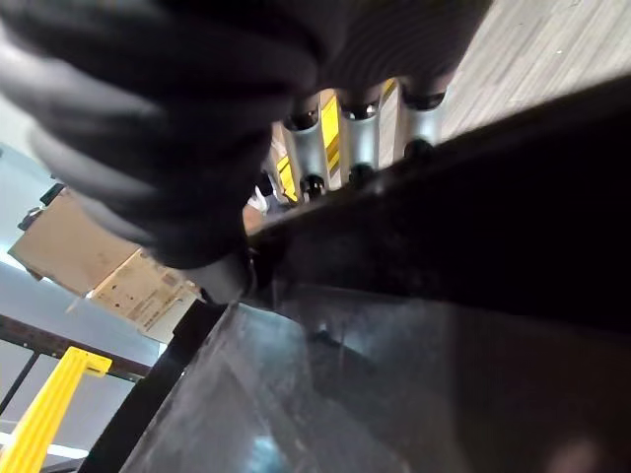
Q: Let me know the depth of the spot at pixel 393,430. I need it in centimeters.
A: 8.5 centimeters
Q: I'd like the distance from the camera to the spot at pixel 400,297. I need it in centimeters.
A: 10.5 centimeters
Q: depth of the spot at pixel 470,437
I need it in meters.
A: 0.079 meters
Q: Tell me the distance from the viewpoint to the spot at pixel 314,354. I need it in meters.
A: 0.103 meters
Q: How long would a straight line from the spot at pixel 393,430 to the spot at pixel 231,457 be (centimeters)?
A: 5.3 centimeters
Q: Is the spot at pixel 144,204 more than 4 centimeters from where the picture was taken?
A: yes
